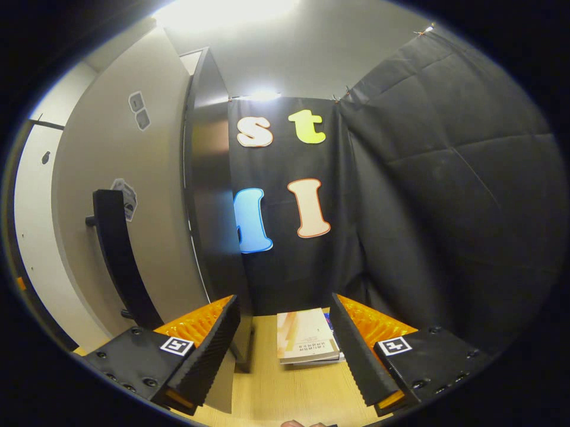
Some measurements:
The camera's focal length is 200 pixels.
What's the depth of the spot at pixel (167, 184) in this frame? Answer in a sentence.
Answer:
The range from the camera to the spot at pixel (167, 184) is 25.3 centimeters.
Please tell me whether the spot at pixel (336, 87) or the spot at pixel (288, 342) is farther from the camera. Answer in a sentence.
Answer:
Comparing how far the spot at pixel (336, 87) and the spot at pixel (288, 342) are from the camera, the farther is the spot at pixel (336, 87).
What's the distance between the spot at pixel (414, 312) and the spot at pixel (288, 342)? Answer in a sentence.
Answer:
Taking depth into account, the spot at pixel (414, 312) and the spot at pixel (288, 342) are 54.7 centimeters apart.
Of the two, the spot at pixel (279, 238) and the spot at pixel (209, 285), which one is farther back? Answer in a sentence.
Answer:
Looking at the spot at pixel (279, 238) and the spot at pixel (209, 285), the one further back is the spot at pixel (279, 238).
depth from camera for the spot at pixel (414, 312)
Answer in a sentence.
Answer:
The depth of the spot at pixel (414, 312) is 55.5 centimeters.
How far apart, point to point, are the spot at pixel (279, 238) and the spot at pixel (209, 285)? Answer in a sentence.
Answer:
The spot at pixel (279, 238) and the spot at pixel (209, 285) sit about 55.5 centimeters from each other.
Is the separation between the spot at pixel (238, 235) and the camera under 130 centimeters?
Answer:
Yep
